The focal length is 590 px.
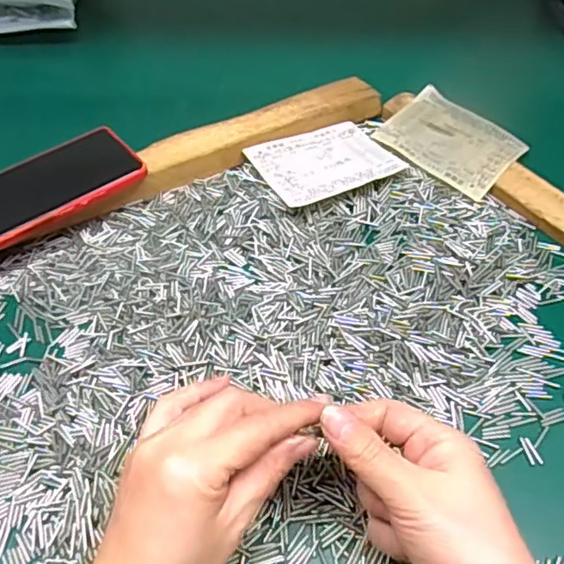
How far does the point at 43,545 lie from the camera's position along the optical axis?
1.070 feet

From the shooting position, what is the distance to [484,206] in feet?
1.569

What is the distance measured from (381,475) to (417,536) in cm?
2.9

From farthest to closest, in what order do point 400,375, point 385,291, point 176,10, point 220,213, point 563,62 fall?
point 176,10 > point 563,62 > point 220,213 > point 385,291 > point 400,375

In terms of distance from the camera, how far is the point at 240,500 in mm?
268

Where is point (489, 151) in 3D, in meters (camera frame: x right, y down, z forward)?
(0.176, -0.111, 0.504)

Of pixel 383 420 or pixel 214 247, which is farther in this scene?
pixel 214 247

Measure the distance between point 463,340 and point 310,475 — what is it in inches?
5.48

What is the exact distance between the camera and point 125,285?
0.426 m

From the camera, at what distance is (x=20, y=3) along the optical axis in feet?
1.974

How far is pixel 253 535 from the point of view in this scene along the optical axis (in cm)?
33.0

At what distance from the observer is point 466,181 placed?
486 mm

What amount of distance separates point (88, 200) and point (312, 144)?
0.634 feet

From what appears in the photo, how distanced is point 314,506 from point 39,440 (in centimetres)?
17.1

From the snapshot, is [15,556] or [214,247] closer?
[15,556]

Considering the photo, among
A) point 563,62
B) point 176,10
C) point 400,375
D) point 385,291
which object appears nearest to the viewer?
point 400,375

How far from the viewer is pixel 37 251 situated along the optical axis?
0.455 meters

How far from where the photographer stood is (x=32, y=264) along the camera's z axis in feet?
1.454

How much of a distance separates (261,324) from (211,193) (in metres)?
0.136

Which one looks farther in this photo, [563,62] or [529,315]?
[563,62]

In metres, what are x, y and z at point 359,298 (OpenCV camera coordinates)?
(0.055, 0.012, 0.423)

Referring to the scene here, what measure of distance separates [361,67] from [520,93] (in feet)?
0.525

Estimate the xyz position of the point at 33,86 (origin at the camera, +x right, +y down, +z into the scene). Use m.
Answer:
(-0.250, -0.197, 0.598)
